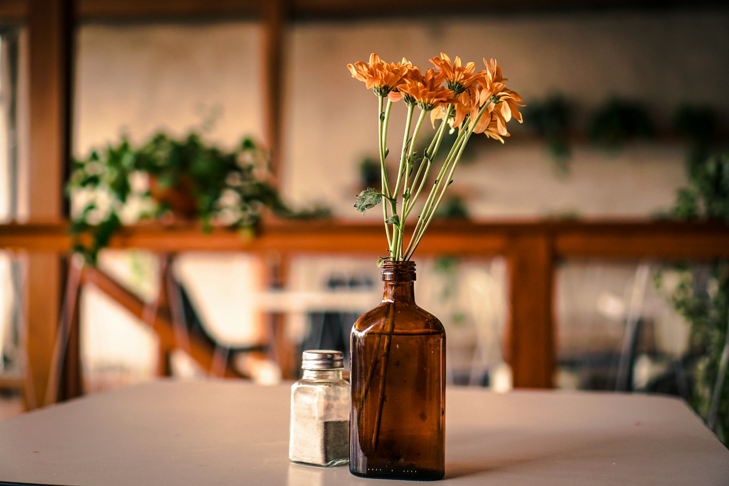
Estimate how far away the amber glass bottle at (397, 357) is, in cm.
68.2
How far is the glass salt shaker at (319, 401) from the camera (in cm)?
73.2
